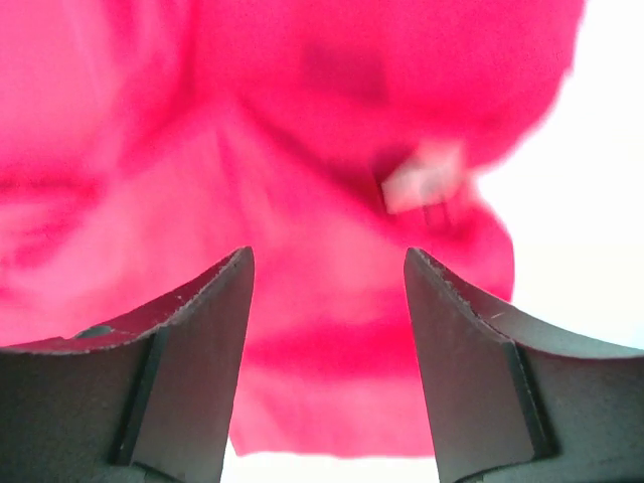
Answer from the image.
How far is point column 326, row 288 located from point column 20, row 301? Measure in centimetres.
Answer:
24.0cm
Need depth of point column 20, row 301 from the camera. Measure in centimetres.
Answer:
28.6cm
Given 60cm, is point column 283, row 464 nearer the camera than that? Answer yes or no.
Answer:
Yes
